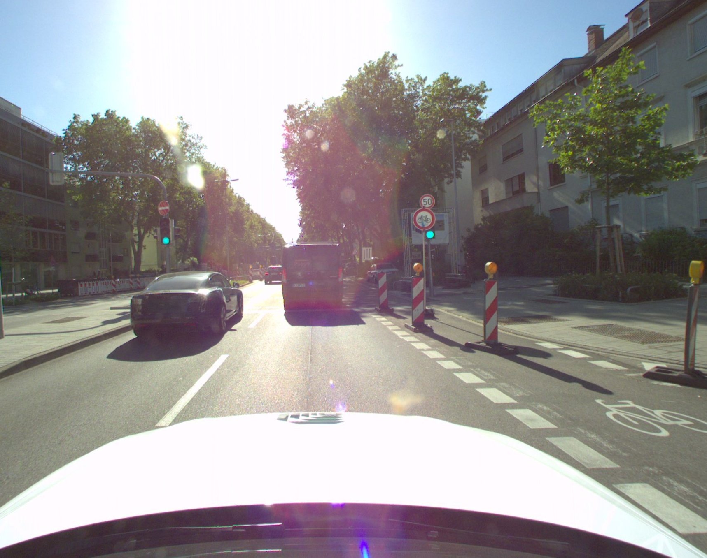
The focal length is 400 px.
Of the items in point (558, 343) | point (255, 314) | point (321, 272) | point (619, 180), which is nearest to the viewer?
point (558, 343)

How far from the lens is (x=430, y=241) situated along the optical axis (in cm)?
2016

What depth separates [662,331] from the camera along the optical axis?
8397mm

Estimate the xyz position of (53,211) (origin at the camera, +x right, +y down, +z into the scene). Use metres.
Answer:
(-32.85, -7.20, 39.53)

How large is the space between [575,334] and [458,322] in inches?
97.1

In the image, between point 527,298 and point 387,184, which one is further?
point 387,184

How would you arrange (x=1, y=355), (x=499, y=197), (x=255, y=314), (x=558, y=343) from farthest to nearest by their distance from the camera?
(x=499, y=197), (x=255, y=314), (x=558, y=343), (x=1, y=355)

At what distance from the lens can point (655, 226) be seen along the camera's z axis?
69.0 ft

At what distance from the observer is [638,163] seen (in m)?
12.6

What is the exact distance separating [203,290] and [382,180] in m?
25.2

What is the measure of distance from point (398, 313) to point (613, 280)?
6.36 meters

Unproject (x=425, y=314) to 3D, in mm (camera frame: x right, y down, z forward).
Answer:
(1538, 777, 9353)

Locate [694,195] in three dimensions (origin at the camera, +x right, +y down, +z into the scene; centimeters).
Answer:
(1440, -360, 1903)

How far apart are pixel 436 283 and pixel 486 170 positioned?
64.5ft

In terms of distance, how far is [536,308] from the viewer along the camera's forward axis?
11816mm

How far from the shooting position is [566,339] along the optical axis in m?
7.91

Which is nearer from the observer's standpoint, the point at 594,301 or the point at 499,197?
the point at 594,301

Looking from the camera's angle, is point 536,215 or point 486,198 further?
point 486,198

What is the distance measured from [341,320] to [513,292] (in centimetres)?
838

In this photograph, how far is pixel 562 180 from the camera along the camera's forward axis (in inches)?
1091

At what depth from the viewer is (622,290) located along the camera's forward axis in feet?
41.0

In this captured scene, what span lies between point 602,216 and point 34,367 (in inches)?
1056

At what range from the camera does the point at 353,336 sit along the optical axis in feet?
27.3
